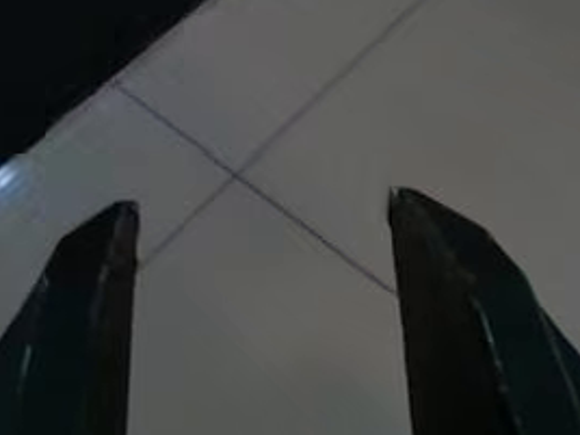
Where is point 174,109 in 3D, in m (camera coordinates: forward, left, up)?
(1.031, 0.136, 0.127)

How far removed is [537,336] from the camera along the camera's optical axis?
0.084 metres

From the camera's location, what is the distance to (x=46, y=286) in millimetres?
87

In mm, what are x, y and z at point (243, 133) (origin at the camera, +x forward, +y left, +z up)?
(1009, 54, 97)

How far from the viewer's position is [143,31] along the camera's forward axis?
1.093 metres

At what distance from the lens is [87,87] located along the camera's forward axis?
105.0 centimetres

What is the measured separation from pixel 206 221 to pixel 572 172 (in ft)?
1.269

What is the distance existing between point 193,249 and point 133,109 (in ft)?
0.666

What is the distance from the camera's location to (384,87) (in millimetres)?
1032

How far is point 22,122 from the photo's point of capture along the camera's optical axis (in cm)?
103.0

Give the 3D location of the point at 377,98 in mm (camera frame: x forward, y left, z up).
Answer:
(1025, -99, 138)

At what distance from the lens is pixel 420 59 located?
1.049 metres

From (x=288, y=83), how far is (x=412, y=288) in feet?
3.122

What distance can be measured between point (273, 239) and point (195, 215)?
8.9 cm

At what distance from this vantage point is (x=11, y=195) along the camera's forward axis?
0.981m

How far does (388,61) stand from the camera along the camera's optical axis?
105.1cm
